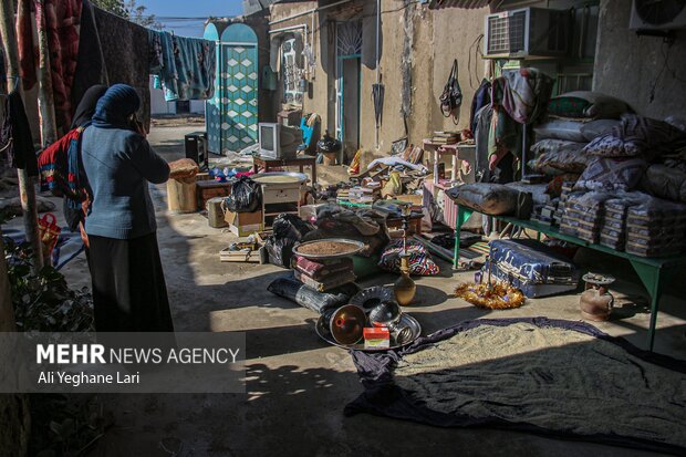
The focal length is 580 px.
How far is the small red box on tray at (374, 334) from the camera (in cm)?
453.1
